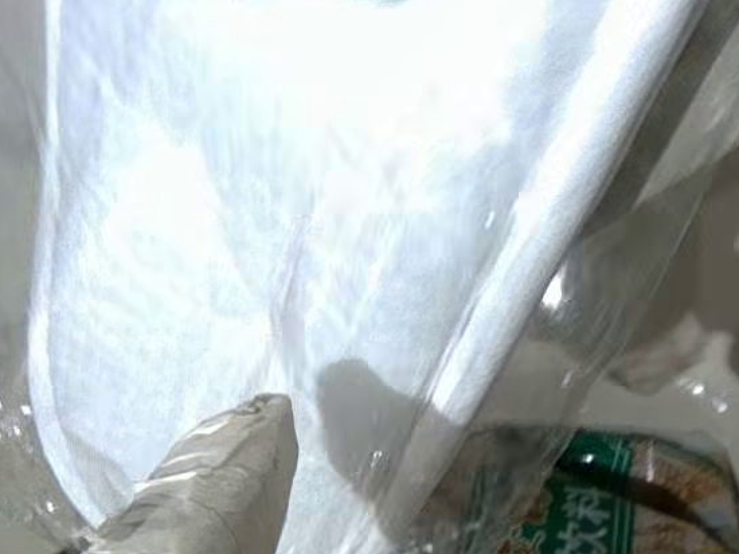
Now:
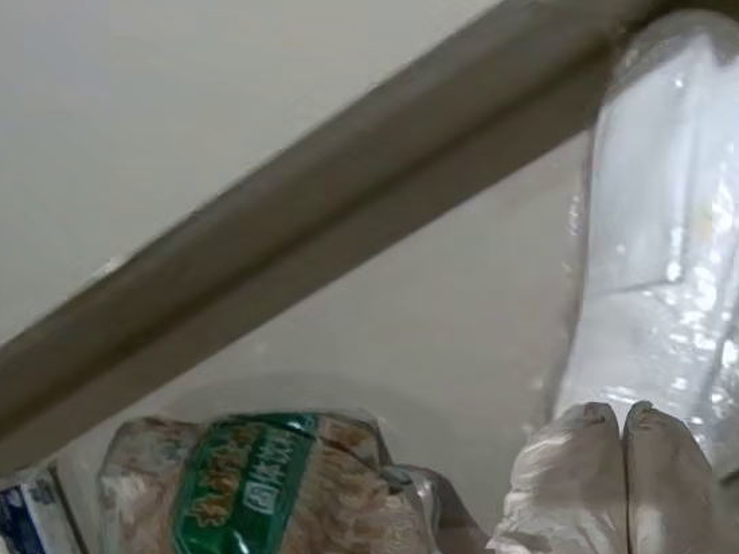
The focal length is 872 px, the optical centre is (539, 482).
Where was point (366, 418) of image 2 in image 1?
[710, 450]
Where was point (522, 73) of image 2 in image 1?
out of view
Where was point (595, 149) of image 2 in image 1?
out of view
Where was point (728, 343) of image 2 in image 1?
out of view
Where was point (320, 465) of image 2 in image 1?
out of view
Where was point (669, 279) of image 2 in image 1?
out of view
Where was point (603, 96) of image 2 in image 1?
out of view
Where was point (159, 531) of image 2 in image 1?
out of view
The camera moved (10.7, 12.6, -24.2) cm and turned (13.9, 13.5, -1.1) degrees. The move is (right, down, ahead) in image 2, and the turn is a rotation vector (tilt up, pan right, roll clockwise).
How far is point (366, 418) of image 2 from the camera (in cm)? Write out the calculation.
In image 1: (710, 450)
Lens distortion: small
With the camera's turn undone = (710, 450) rotated by (-13.9, -13.5, 1.1) degrees = (501, 665)
Parallax in y = 665 - 418 = 247 px
Pixels from centre = 665 - 482 = 183 px
Depth = (focal length * move down - pixels from centre * move ahead) / parallax = (872 * 12.6 - 183 * (-24.2)) / 247 = (10987.2 - (-4428.6)) / 247 = 15415.8 / 247 = 62.4 cm
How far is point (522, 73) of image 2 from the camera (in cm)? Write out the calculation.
In image 1: out of view, so can't triangulate
Depth by eye: about 49.2 cm
